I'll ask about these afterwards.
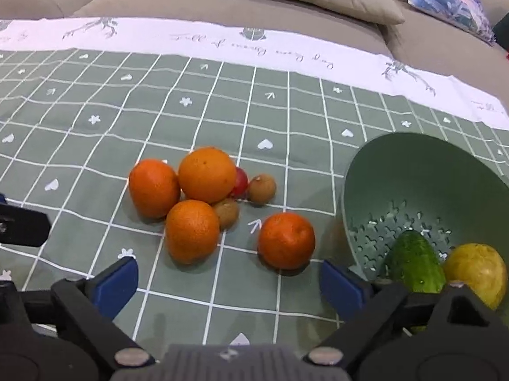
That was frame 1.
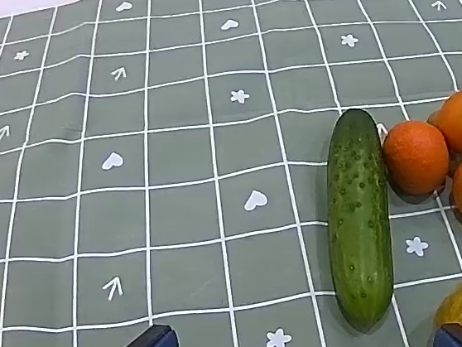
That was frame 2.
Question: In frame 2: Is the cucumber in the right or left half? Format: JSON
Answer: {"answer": "right"}

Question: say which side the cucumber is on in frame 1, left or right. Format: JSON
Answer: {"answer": "right"}

